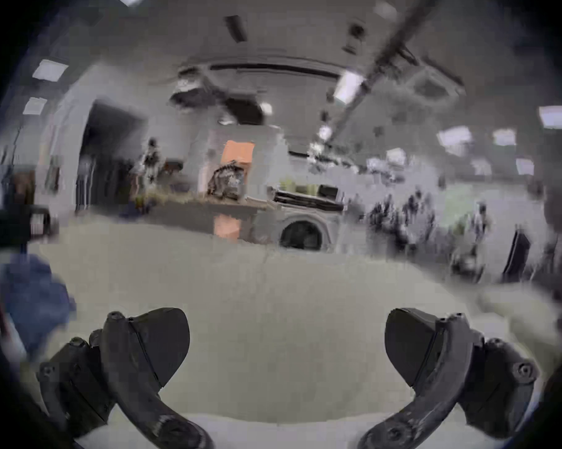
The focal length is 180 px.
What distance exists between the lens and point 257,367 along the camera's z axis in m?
0.246

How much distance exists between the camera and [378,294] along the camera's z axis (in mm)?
527

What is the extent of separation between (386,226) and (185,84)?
337.22 inches

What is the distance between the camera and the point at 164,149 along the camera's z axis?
4409mm

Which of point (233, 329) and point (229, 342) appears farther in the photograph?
point (233, 329)

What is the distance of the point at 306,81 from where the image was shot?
5124 mm

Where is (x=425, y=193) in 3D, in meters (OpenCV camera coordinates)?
(5.236, -1.118, 4.907)

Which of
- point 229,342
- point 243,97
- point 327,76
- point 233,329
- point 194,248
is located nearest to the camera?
point 229,342

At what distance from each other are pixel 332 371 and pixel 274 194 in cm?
127.2

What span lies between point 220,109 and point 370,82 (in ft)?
17.014

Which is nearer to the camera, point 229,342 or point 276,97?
point 229,342

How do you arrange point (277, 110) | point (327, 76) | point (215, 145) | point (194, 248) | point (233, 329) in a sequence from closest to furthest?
point (233, 329), point (194, 248), point (327, 76), point (215, 145), point (277, 110)

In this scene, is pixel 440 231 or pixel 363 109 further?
pixel 363 109

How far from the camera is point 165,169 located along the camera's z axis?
173.11 inches

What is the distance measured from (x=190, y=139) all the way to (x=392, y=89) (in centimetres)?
740.4

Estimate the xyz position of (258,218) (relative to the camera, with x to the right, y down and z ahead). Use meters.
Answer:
(-0.186, -0.046, 1.441)

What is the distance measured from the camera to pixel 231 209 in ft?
3.676

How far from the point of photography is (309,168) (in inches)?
301.29

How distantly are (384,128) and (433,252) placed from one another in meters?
6.262

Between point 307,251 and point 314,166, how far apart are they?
24.226ft

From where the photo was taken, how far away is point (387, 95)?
4487 millimetres

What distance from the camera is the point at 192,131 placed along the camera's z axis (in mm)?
5272

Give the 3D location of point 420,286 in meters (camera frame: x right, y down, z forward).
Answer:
(0.614, 0.278, 0.581)
